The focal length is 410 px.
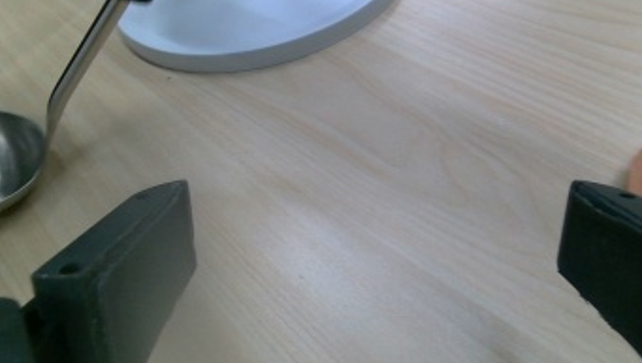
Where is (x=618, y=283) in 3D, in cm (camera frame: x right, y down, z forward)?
(5.7, 1.9, 7.6)

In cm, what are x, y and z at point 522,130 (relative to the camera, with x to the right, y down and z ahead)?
(8.7, -2.2, 17.3)

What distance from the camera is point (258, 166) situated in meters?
0.188

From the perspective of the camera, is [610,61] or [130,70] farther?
[130,70]

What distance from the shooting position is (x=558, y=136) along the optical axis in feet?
0.552

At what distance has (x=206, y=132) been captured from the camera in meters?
0.207

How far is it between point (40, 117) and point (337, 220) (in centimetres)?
19.1

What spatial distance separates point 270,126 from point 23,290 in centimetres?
12.4

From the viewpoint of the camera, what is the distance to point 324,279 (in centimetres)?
15.2

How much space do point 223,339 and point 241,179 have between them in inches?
2.71

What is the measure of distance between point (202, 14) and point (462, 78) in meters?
0.163

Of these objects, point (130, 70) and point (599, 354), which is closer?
point (599, 354)

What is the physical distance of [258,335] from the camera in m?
0.144

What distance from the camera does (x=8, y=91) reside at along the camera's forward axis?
259mm

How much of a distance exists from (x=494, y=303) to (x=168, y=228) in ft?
0.352

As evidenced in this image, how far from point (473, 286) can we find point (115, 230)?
0.375 feet

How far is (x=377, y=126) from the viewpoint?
0.619 feet

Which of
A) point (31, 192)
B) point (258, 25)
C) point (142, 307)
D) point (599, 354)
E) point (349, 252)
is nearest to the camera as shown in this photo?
point (142, 307)

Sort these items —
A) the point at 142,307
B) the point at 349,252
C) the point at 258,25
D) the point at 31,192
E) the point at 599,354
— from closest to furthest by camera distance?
the point at 142,307 → the point at 599,354 → the point at 349,252 → the point at 31,192 → the point at 258,25

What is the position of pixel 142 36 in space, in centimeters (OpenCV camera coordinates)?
(-10.8, -8.8, 24.8)

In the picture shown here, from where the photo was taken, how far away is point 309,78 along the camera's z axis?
8.53 inches

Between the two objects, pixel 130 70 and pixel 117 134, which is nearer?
pixel 117 134

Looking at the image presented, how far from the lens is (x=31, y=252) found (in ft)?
0.602
